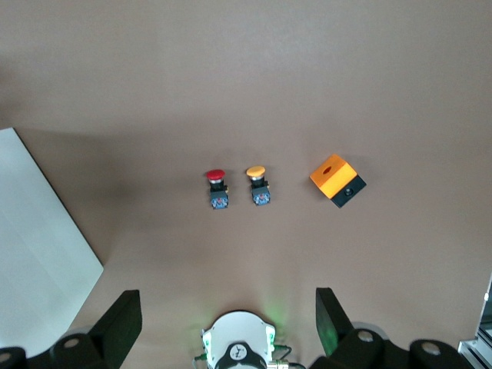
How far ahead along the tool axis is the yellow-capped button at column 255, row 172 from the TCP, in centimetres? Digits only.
44.0

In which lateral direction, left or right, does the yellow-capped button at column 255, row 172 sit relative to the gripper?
right

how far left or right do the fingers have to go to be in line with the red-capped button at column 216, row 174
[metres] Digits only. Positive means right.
-0.048

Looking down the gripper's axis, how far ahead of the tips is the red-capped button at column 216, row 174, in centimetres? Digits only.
44.3

